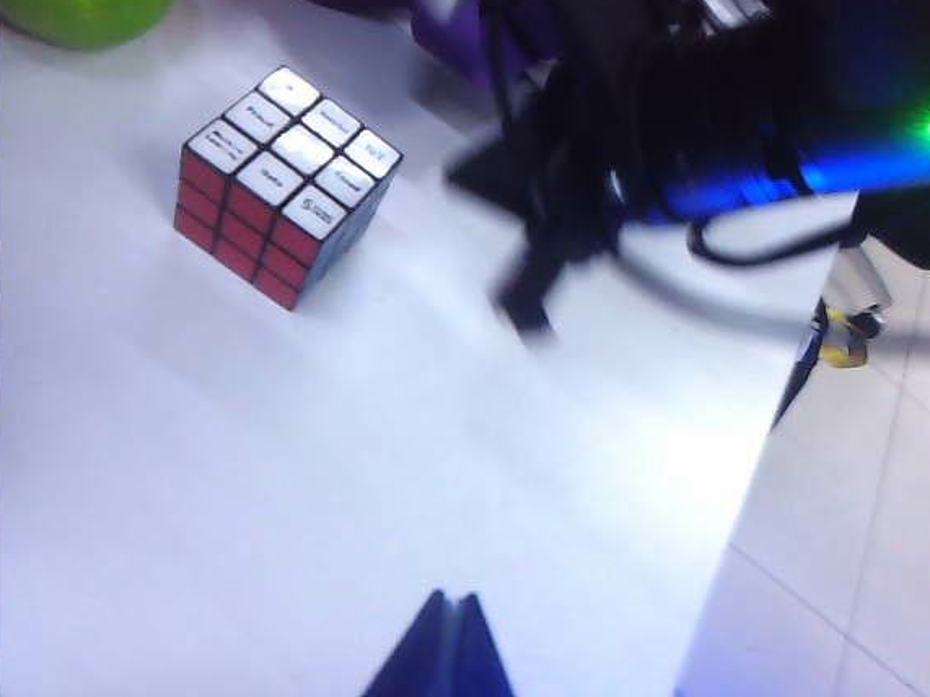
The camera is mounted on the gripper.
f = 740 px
Work out how far left or right the cube at <285, 179> is from the claw. Report lengths in m.
Answer: left by 0.077
Is the cube at <285, 179> beyond where the jaws end up after a 0.3 metres advance along their pointing direction? Write 1 for yes and 0 for no.
Answer: 0
